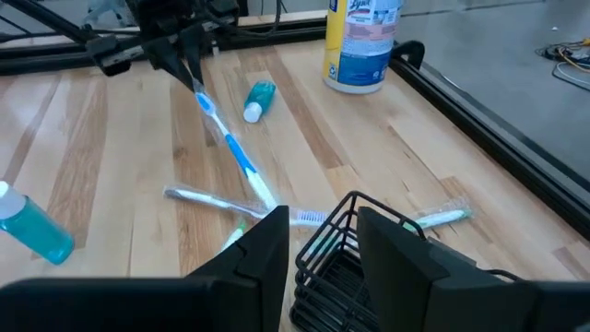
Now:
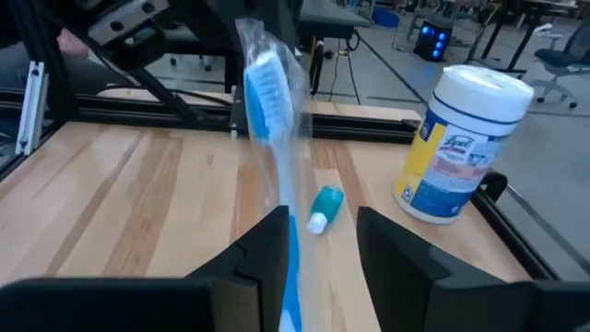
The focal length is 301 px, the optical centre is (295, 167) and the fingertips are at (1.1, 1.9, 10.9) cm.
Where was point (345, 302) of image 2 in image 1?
[289, 170]
